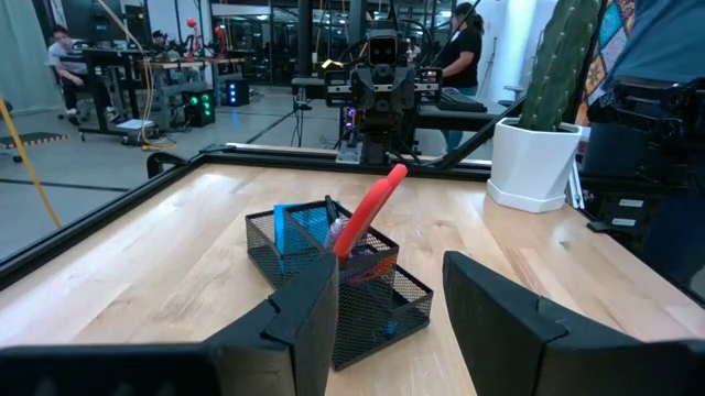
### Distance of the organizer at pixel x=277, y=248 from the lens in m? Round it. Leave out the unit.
0.4

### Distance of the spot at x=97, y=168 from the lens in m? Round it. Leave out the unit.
3.1

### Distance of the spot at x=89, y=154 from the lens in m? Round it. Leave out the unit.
3.5

